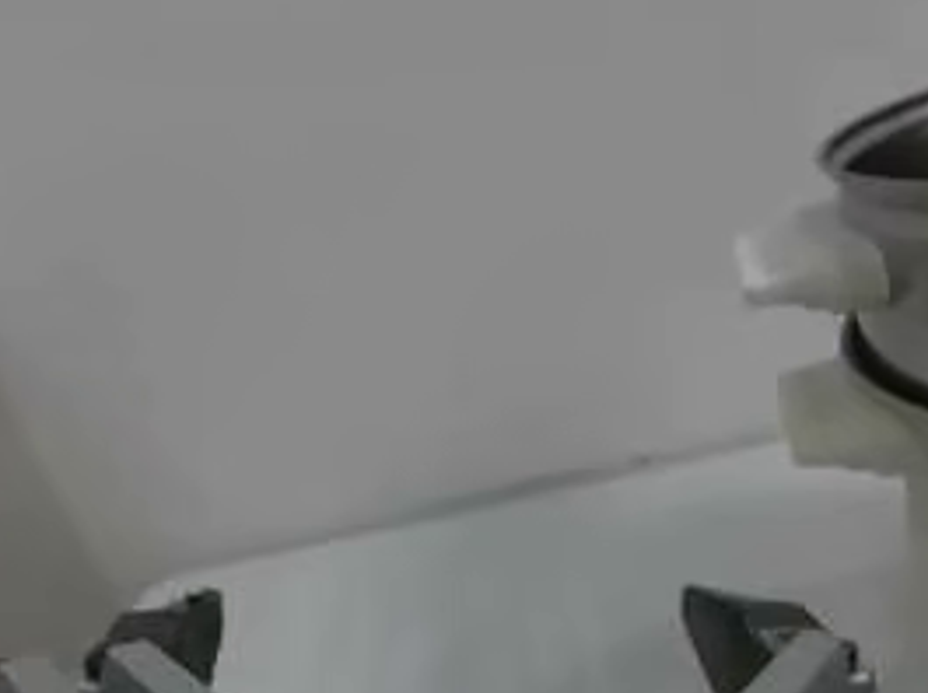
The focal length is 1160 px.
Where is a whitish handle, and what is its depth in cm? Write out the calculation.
Position in the image: (810, 264)
Opposite edges: (740, 259), (884, 259)
Size in the image = 884 − 740 = 144 px
True size ≈ 5.0 cm
Depth = focal length × true size ÷ size in the image = 1160 × 5.0 ÷ 144 = 40.3 cm
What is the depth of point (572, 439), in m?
0.77
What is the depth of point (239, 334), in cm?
77.5
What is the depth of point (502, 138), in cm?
72.6
